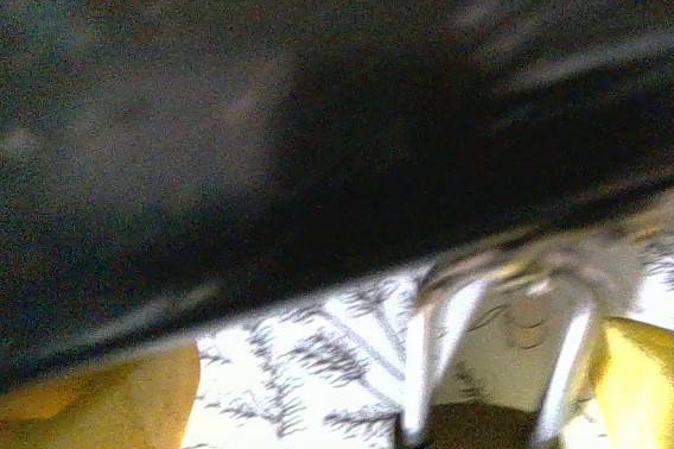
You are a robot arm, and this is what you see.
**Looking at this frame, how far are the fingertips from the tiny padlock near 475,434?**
About 26 mm

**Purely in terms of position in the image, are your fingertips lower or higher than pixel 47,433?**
Higher

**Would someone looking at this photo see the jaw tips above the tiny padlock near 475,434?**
Yes

